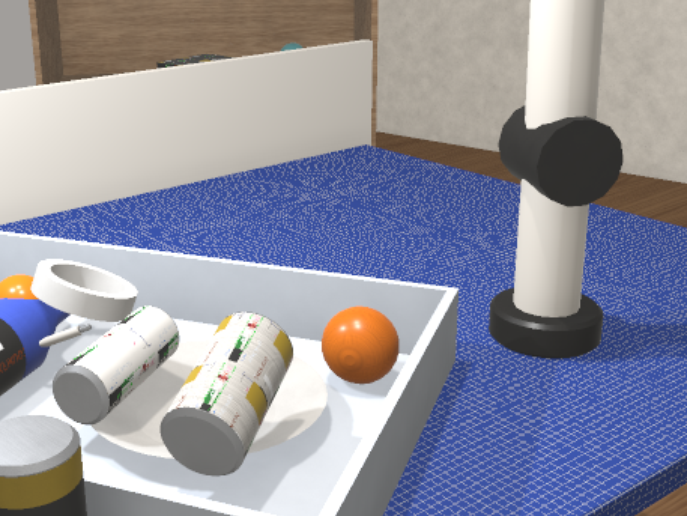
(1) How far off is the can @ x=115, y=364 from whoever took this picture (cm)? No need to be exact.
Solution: 77 centimetres
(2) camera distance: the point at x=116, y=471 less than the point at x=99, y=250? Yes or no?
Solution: yes
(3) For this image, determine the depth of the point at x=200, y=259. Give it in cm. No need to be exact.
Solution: 99 centimetres
